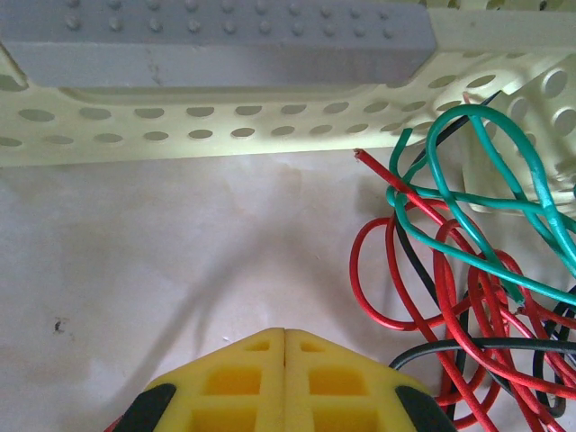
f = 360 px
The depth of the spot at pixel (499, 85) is 12 centimeters.
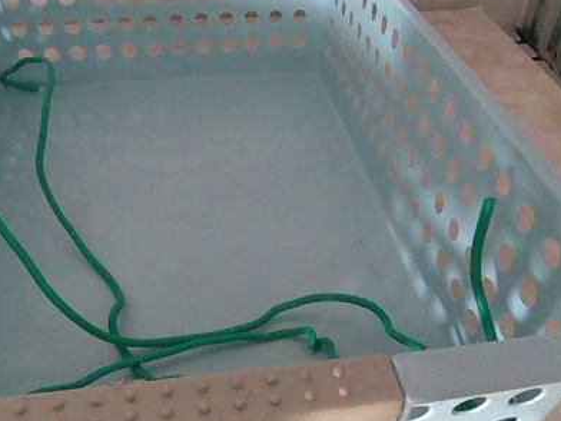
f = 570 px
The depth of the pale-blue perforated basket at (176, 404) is 11 centimeters.
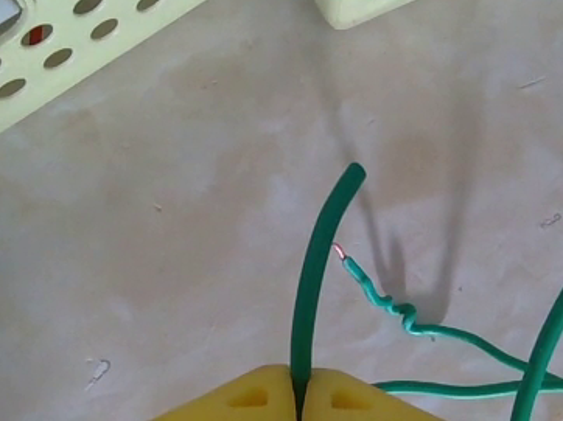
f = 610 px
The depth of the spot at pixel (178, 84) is 19 centimeters.
